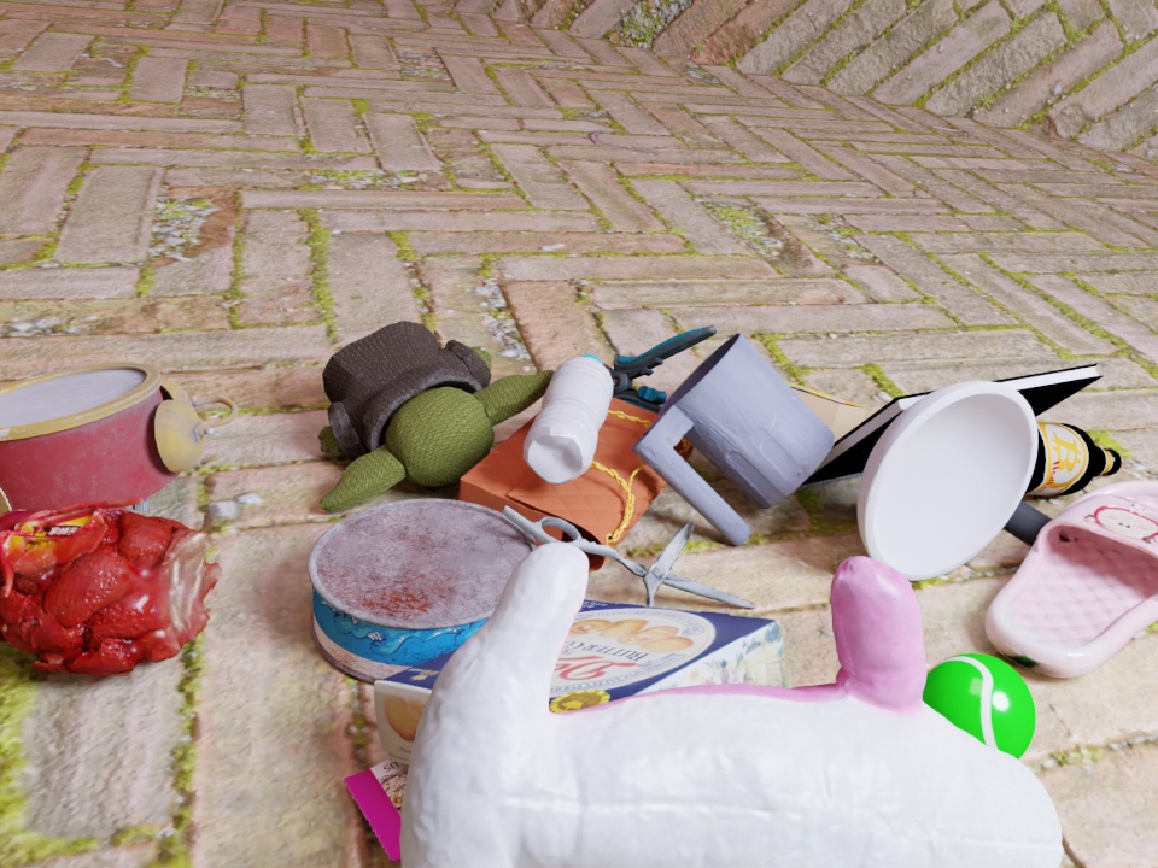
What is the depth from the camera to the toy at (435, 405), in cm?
80.4
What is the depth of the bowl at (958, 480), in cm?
75.5
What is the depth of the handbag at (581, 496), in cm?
78.9
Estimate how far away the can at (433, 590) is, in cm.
65.0
